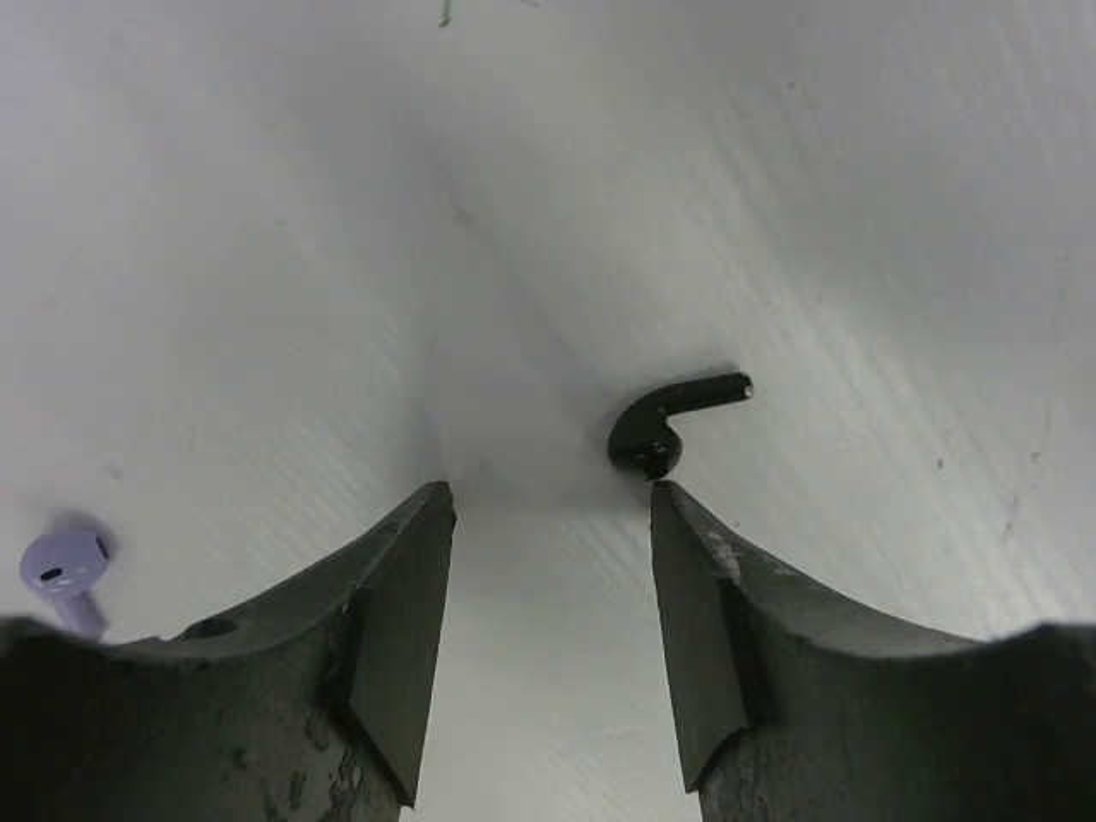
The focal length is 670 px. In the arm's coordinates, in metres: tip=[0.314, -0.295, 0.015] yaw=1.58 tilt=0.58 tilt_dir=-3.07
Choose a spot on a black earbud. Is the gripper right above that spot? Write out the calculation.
Black earbud: at (644, 446)
Spot straight below the gripper: (547, 494)
Error right in the picture ≈ 0.020 m
Error up in the picture ≈ 0.013 m
Picture right, in the arm's axes = (cos(yaw), sin(yaw)) = (cos(1.58), sin(1.58)) = (-0.009, 1.000)
Picture up, in the arm's axes = (-sin(yaw), cos(yaw)) = (-1.000, -0.009)
Move = error right × picture right + error up × picture up = 0.020 × (-0.009, 1.000) + 0.013 × (-1.000, -0.009) = (-0.013, 0.020) m
Goal = tip + move = (0.314, -0.295) + (-0.013, 0.020) = (0.301, -0.275) m
Distance to move = √((-0.013)² + 0.020²) = 0.024 m
Lined up (within 0.02 m)? 0.024 ≥ 0.02, so no
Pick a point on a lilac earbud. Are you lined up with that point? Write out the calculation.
Lilac earbud: at (62, 564)
Spot straight below the gripper: (547, 494)
Error right in the picture ≈ -0.109 m
Error up in the picture ≈ -0.014 m
Picture right, in the arm's axes = (cos(yaw), sin(yaw)) = (cos(1.58), sin(1.58)) = (-0.009, 1.000)
Picture up, in the arm's axes = (-sin(yaw), cos(yaw)) = (-1.000, -0.009)
Move = error right × picture right + error up × picture up = -0.109 × (-0.009, 1.000) + (-0.014) × (-1.000, -0.009) = (0.015, -0.109) m
Goal = tip + move = (0.314, -0.295) + (0.015, -0.109) = (0.329, -0.404) m
Distance to move = √(0.015² + (-0.109)²) = 0.110 m
Lined up (within 0.02 m)? 0.110 ≥ 0.02, so no
